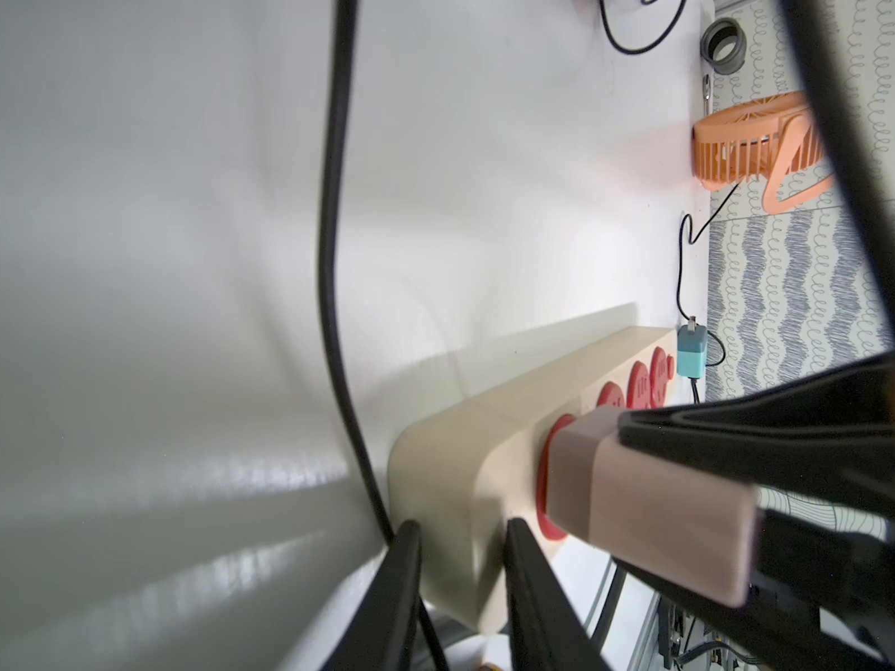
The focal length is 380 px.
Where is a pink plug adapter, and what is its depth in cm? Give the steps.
Location: (674, 518)
Edges: (627, 560), (675, 463)
Size in the image = √((675 - 627)² + (560 - 463)²) = 108 px
Physical size ≈ 2.5 cm
Depth = focal length × physical size / size in the image = 380 × 2.5 / 108 = 8.8 cm
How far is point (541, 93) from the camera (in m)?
0.15
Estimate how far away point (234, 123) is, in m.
0.06
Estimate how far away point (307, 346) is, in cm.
7.8
